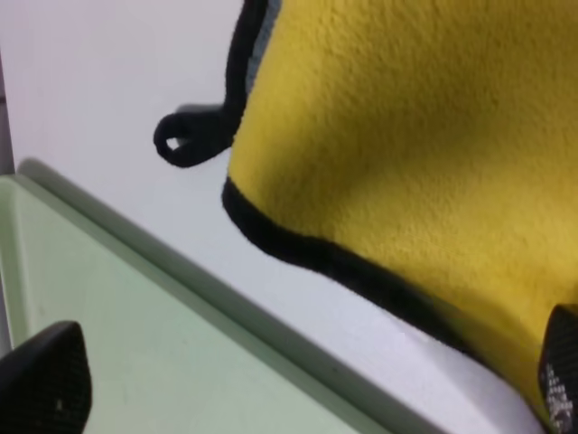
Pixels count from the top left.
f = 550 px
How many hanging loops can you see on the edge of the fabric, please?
There is one hanging loop visible.
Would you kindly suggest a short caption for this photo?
Yellow cloth beside a pale green tray
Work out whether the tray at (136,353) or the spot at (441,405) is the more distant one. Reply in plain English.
That would be the tray at (136,353).
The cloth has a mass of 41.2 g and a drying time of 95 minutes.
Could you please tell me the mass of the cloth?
The mass of the cloth is 41.2 g.
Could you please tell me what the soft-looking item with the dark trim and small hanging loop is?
A yellow cloth or towel
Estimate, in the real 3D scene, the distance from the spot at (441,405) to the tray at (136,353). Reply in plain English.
It comes to 0.188 meters.
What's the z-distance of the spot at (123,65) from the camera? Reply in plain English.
Approximately 0.240 meters.
